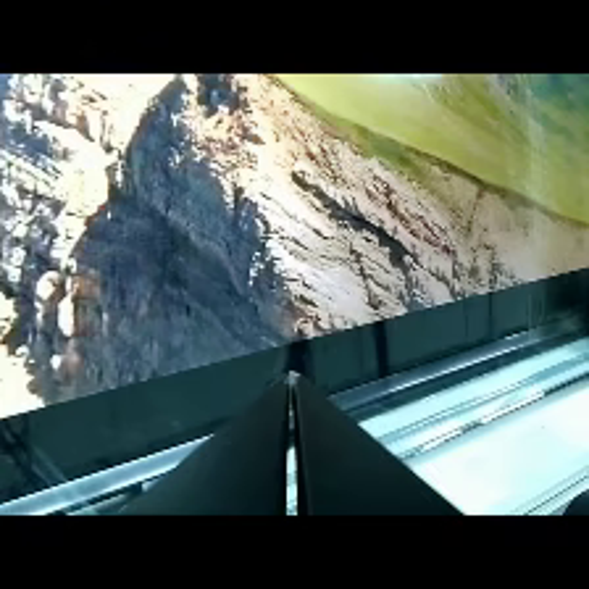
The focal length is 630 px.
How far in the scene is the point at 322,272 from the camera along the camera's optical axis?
0.376m

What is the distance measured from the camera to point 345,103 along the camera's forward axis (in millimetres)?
381

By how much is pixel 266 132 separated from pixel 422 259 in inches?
5.58

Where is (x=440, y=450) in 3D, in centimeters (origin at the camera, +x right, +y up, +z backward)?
(11.9, -10.5, -45.4)

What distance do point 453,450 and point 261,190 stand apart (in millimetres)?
246

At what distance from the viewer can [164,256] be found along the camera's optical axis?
31.8cm

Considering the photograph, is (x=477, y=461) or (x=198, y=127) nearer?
(x=198, y=127)

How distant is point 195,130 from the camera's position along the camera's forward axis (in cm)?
32.5

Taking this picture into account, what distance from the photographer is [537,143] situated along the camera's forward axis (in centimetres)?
49.0

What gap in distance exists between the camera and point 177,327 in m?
0.325

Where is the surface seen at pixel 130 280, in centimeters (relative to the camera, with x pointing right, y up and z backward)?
(-7.1, 1.2, -30.9)

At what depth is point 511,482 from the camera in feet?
1.640

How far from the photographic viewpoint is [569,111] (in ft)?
1.678

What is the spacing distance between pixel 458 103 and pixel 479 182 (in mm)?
57

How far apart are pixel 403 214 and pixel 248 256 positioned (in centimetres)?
12.3

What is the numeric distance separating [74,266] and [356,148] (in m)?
0.188

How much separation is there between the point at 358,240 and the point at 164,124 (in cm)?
14.0

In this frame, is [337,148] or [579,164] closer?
[337,148]

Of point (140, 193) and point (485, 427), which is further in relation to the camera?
point (485, 427)

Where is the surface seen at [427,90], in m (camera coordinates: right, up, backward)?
(0.101, 0.142, -0.419)

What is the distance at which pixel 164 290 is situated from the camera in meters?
0.319
